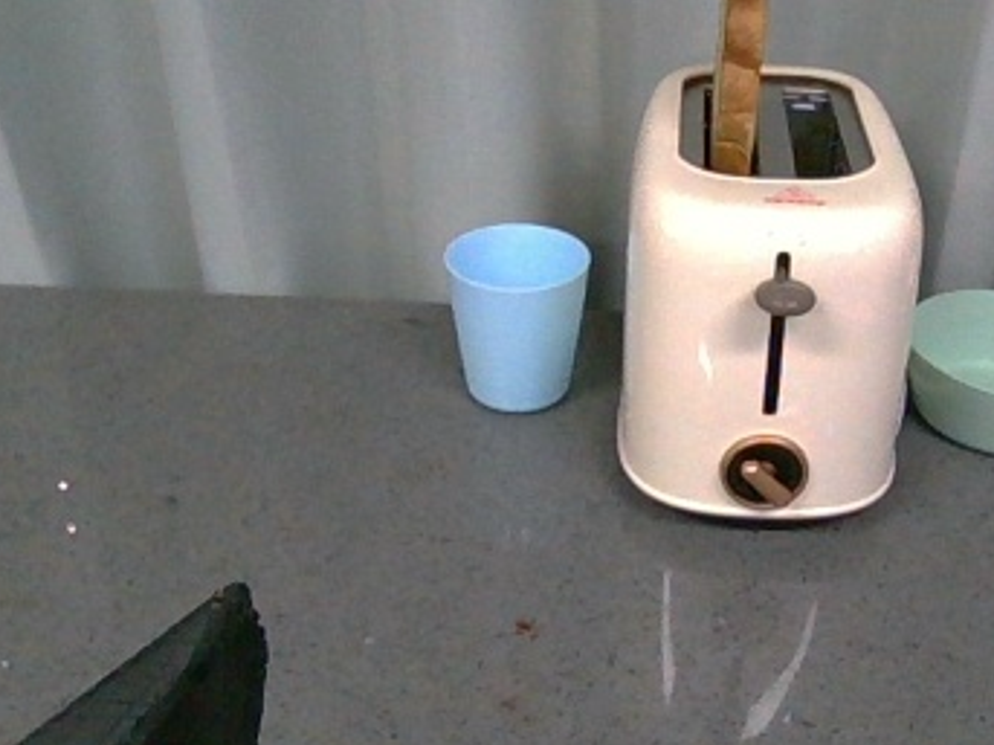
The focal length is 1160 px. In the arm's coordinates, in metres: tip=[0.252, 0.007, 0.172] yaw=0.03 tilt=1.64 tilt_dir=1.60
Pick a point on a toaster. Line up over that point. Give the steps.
Toaster: pixel (769, 279)
Spot straight below the gripper: below the picture
Gap right in the picture: about 0.051 m
Gap up in the picture: about 0.367 m
Picture right, in the arm's axes = (cos(yaw), sin(yaw)) = (cos(0.03), sin(0.03)) = (1.000, 0.030)
Picture up, in the arm's axes = (-sin(yaw), cos(yaw)) = (-0.030, 1.000)
Move = gap right * picture right + gap up * picture up = 0.051 * (1.000, 0.030) + 0.367 * (-0.030, 1.000) = (0.040, 0.369) m
Target = tip + move = (0.252, 0.007) + (0.040, 0.369) = (0.292, 0.376) m
Length of the move = sqrt(0.040^2 + 0.369^2) = 0.371 m
Lined up to begin with (within 0.02 m)? 0.371 >= 0.02, so no
